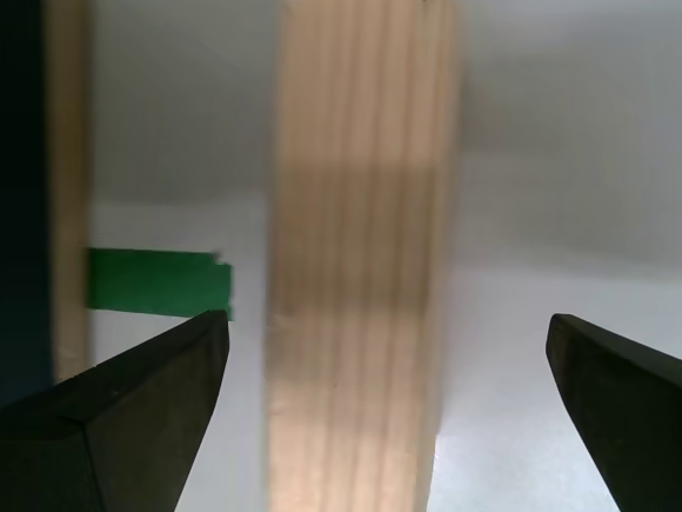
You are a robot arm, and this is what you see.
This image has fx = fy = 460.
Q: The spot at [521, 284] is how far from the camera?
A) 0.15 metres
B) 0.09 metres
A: A) 0.15 metres
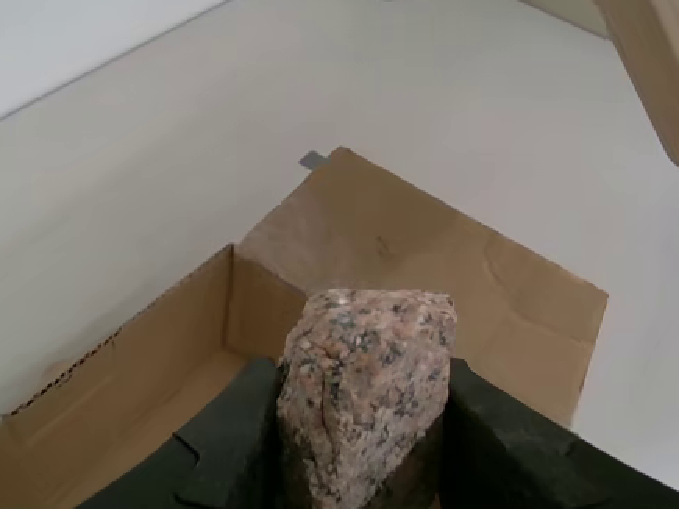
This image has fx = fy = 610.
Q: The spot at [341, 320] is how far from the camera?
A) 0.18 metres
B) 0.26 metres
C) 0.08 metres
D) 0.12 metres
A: C) 0.08 metres
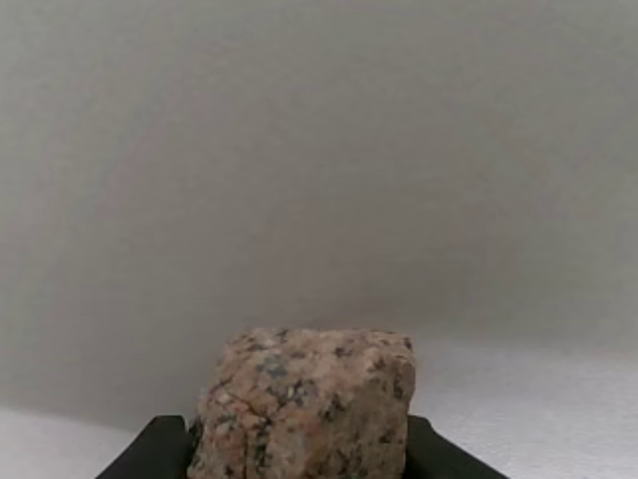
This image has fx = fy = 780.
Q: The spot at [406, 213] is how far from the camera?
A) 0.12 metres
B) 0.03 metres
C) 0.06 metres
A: A) 0.12 metres
